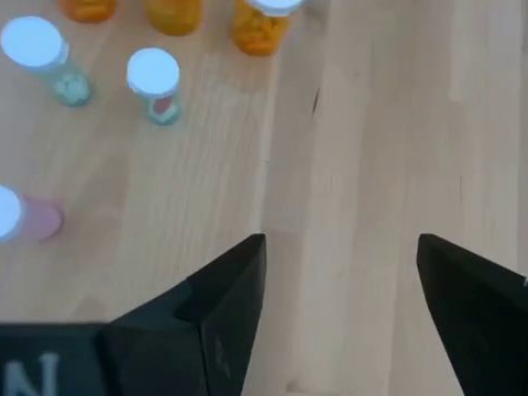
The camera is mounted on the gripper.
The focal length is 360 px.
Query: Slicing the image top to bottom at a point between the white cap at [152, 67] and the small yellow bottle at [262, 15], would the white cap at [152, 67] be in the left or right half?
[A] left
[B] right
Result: A
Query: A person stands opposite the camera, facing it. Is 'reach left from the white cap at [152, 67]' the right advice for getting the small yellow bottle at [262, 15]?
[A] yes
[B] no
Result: A
